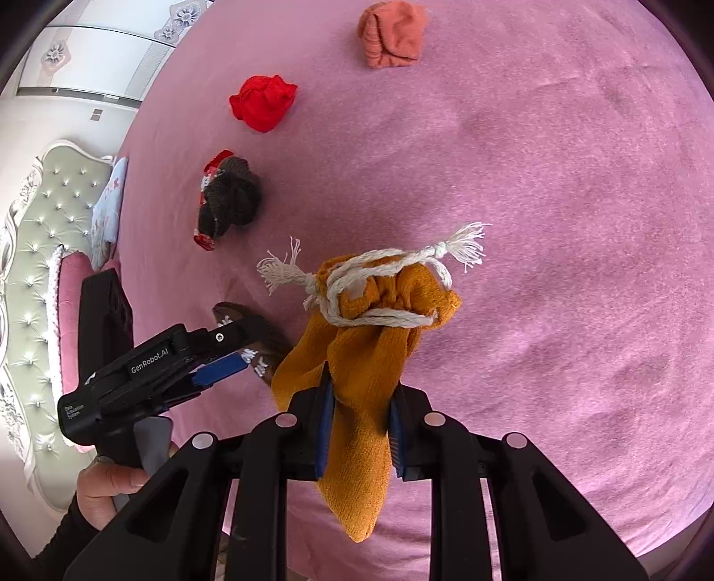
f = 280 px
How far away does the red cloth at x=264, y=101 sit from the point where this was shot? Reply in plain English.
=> From where the picture was taken, the red cloth at x=264, y=101 is about 17.7 cm away.
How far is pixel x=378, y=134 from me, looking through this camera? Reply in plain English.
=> The camera sees pixel x=378, y=134 at a depth of 15.2 cm.
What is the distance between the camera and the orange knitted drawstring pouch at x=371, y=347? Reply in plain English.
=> Looking through the camera, the orange knitted drawstring pouch at x=371, y=347 is about 11.1 cm away.
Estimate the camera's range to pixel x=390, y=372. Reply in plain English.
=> The camera sees pixel x=390, y=372 at a depth of 10.3 cm.
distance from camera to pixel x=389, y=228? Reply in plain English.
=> The distance from the camera to pixel x=389, y=228 is 15.3 cm.
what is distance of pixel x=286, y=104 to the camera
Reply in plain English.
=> From where the picture was taken, pixel x=286, y=104 is about 18.3 cm away.
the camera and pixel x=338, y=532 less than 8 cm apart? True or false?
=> False
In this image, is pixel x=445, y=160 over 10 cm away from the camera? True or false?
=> True
